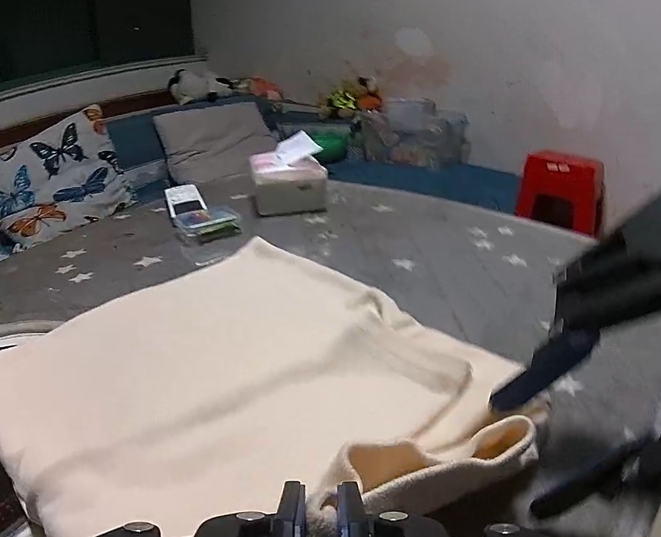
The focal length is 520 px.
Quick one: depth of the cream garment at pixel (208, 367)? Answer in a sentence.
From the viewpoint of this photo, the cream garment at pixel (208, 367) is 0.300m away.
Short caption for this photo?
Robot gripper handling cream fabric
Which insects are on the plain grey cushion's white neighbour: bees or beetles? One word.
Butterflies
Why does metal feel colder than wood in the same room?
Metal conducts heat away from your skin faster than wood does.
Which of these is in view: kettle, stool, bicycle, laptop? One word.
Stool
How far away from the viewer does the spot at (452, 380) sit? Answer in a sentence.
Along the camera's viewing axis, the spot at (452, 380) is 0.263m out.
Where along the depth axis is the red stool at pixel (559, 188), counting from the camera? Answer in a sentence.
Measured from the camera, the red stool at pixel (559, 188) is 1.761m away.
